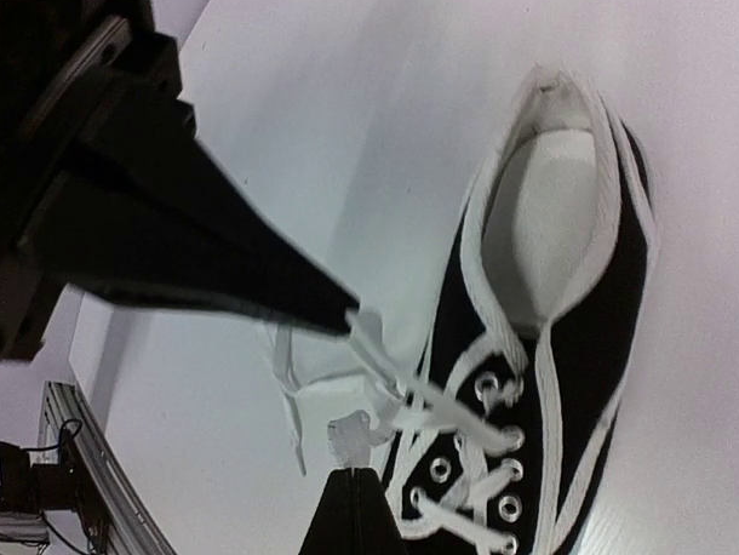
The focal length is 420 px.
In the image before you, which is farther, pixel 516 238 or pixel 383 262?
pixel 383 262

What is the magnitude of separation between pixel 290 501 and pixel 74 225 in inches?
8.87

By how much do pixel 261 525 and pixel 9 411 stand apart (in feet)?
1.825

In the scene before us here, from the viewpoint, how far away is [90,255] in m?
0.069

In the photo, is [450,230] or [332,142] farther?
[332,142]

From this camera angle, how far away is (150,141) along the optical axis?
0.253 feet

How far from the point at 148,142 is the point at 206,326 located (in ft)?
0.875

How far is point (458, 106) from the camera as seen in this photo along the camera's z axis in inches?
8.94

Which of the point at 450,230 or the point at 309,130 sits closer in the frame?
the point at 450,230

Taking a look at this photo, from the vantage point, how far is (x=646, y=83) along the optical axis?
0.538 feet

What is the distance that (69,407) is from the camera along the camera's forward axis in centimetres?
48.7

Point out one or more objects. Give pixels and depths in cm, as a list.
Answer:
- sneaker (560, 371): 10.9 cm

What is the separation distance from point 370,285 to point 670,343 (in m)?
0.159

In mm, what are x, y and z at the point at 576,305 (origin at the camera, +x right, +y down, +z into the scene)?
(58, 8, 107)

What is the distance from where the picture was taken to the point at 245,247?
0.090 m

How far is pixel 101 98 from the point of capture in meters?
0.073

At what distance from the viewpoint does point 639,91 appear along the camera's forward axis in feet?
0.545

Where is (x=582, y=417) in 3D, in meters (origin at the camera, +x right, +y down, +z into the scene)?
(0.063, 0.041, 0.108)
